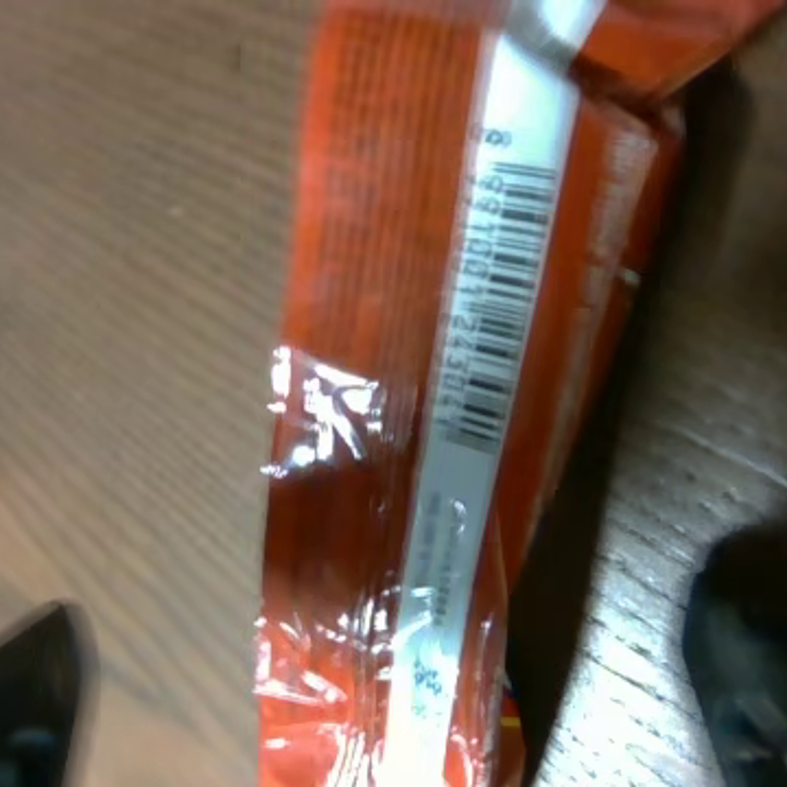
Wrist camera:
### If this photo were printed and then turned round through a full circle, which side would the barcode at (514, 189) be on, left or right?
right

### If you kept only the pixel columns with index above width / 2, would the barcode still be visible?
yes

